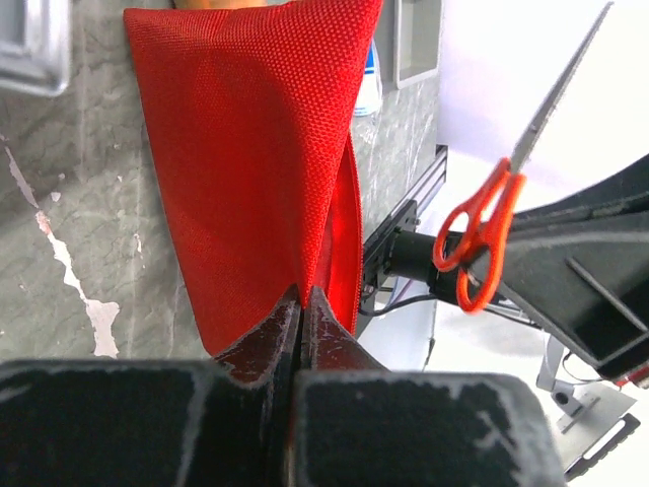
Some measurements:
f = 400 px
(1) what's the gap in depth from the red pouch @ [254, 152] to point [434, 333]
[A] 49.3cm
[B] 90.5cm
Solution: B
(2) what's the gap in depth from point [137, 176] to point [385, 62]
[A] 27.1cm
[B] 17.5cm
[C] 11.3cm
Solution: B
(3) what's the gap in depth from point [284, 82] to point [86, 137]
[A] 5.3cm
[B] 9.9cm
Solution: A
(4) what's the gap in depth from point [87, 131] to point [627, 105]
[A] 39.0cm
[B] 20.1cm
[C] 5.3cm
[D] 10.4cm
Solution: A
